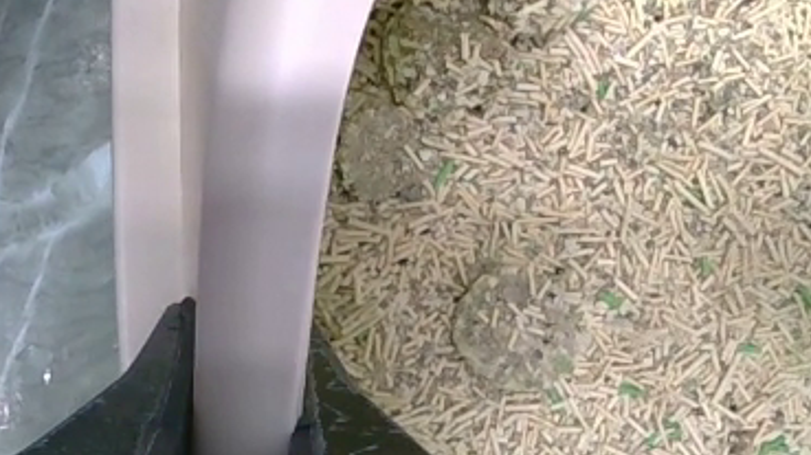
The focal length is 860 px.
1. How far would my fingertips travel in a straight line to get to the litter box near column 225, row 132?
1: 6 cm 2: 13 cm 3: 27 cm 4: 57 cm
1
